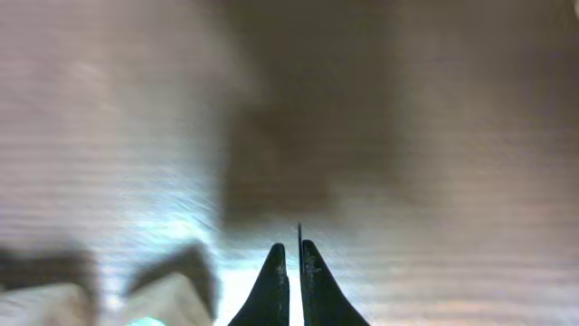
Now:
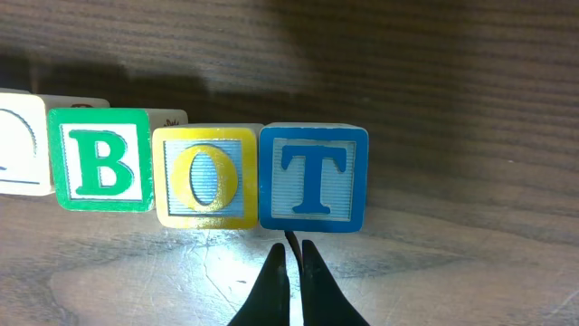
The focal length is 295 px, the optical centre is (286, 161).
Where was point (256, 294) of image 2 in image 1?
on the gripper
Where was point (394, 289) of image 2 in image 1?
out of view
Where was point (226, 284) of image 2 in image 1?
out of view
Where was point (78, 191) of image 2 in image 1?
out of view
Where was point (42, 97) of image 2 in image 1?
out of view
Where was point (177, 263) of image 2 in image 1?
out of view
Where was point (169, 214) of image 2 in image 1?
out of view
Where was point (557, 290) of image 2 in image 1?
out of view
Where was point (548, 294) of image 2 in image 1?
out of view
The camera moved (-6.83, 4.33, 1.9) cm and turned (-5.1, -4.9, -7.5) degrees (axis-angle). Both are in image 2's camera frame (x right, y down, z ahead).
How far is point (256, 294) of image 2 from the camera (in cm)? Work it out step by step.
In image 1: it moves with the camera, so can't triangulate
Depth by eye: about 6.5 cm
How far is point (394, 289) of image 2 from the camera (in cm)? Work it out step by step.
In image 1: out of view, so can't triangulate
Depth by eye: about 11.8 cm
